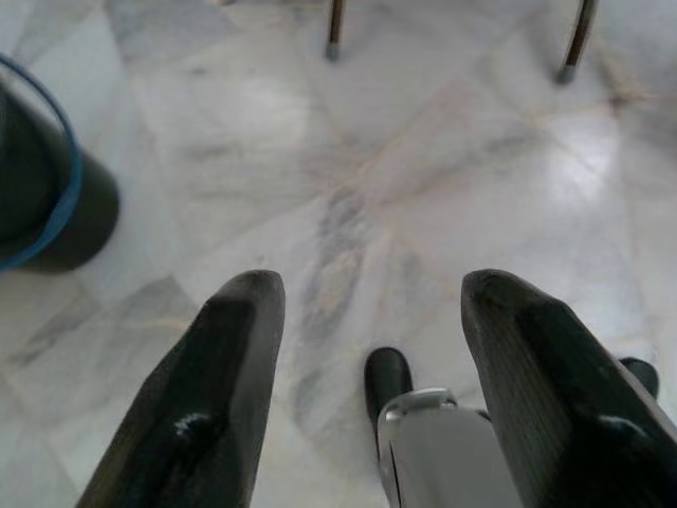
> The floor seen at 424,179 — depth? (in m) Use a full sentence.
The depth of the floor seen at 424,179 is 0.719 m.
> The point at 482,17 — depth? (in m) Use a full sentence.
The depth of the point at 482,17 is 0.811 m.
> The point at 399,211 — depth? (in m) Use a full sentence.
The depth of the point at 399,211 is 0.710 m.
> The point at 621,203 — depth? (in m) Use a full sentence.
The depth of the point at 621,203 is 0.684 m.
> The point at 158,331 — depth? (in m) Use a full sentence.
The depth of the point at 158,331 is 0.712 m.
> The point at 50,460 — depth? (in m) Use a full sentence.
The depth of the point at 50,460 is 0.691 m.
